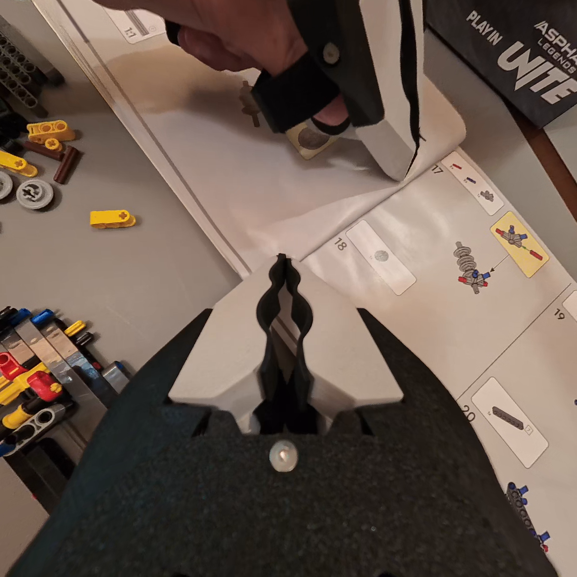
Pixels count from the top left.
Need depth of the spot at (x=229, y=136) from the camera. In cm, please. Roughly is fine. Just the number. 16
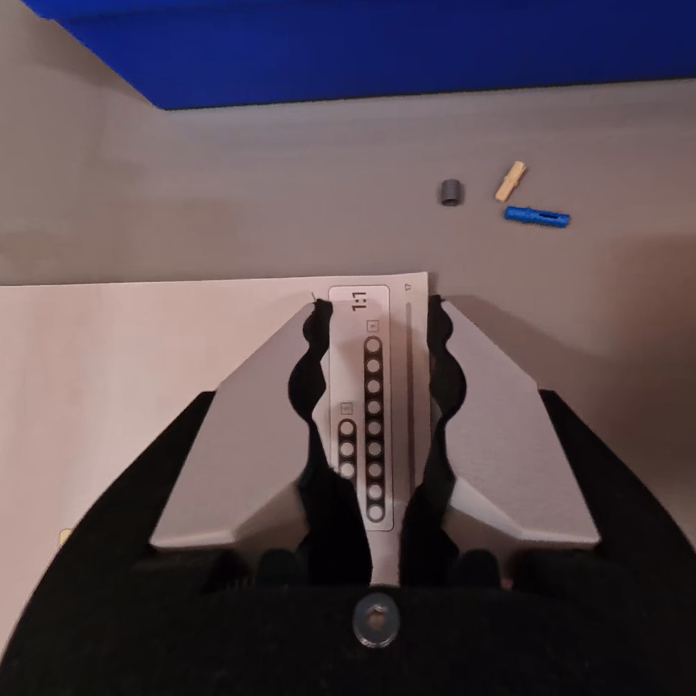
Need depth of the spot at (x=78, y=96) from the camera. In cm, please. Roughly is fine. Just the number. 19
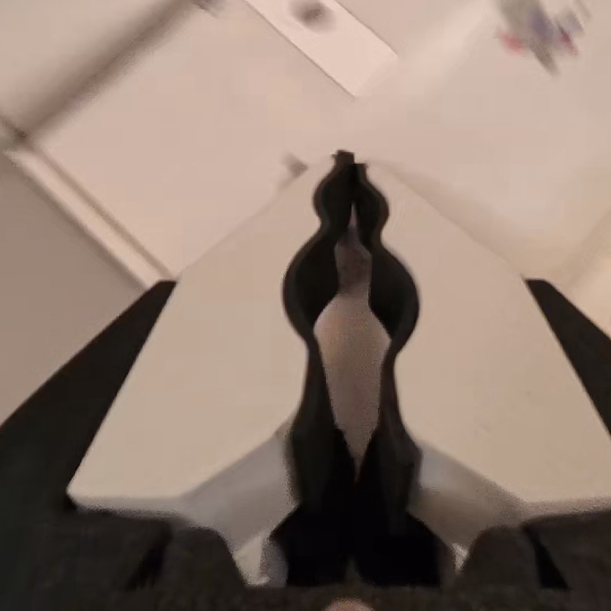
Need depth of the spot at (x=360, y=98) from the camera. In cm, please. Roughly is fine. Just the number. 16
